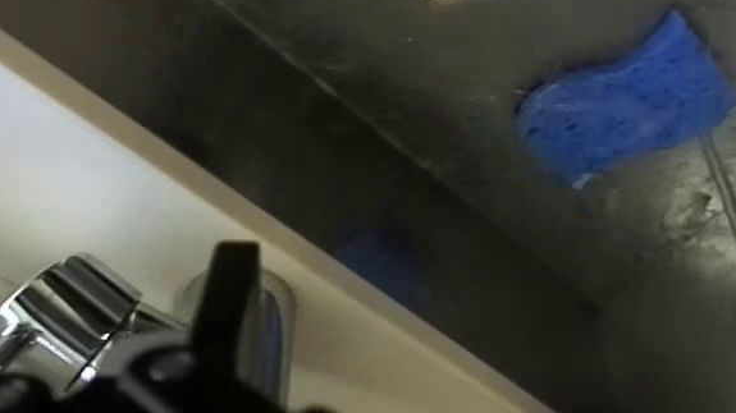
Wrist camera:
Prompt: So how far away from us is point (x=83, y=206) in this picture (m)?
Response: 0.403 m.

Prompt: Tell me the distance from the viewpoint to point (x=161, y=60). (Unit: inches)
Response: 18.4 in.

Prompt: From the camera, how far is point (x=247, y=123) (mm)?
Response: 496 mm.

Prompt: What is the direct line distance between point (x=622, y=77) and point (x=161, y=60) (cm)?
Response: 26.5 cm.

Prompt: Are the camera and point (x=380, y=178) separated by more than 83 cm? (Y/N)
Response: N.

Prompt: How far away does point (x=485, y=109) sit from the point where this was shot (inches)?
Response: 22.7 in.

